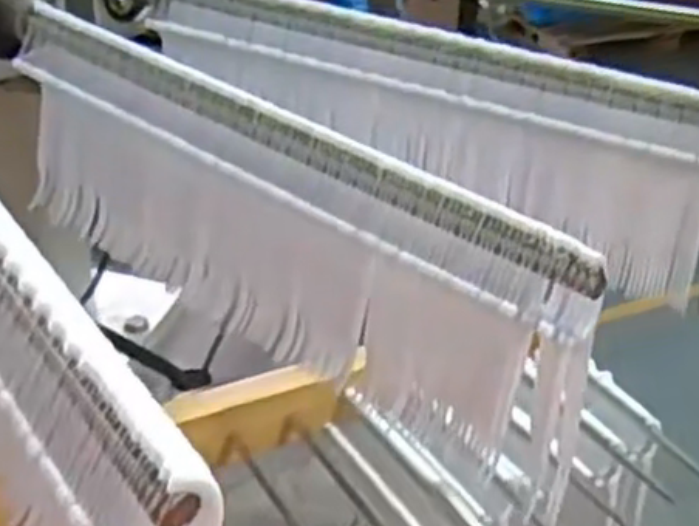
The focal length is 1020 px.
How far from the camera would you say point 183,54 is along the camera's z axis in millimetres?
385

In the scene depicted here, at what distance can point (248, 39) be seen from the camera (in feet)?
1.199

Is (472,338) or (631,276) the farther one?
(631,276)

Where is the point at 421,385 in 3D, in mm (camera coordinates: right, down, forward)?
(20, 33, 274)

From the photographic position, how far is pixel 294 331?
304mm

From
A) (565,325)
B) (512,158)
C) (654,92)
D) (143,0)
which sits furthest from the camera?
(143,0)

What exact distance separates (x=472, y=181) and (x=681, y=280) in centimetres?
7.9

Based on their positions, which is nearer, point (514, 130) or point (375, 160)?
point (375, 160)

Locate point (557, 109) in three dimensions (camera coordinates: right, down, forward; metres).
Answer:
(0.067, -0.050, 0.322)

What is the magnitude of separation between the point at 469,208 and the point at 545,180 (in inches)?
4.23

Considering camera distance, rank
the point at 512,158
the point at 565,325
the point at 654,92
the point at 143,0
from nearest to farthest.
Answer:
the point at 565,325, the point at 654,92, the point at 512,158, the point at 143,0

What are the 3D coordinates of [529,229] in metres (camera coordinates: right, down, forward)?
(0.042, -0.008, 0.233)

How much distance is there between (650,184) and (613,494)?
0.182 m

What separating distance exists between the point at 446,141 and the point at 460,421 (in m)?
0.118

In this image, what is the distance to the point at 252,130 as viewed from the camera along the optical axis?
28.3 cm

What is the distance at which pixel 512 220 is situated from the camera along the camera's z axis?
236 millimetres

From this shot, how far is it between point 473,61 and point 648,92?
59 millimetres

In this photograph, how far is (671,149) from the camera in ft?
1.008

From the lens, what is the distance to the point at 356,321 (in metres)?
0.284

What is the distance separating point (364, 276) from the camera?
276 mm

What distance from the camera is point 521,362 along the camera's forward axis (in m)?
0.248

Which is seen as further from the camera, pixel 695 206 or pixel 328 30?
pixel 328 30
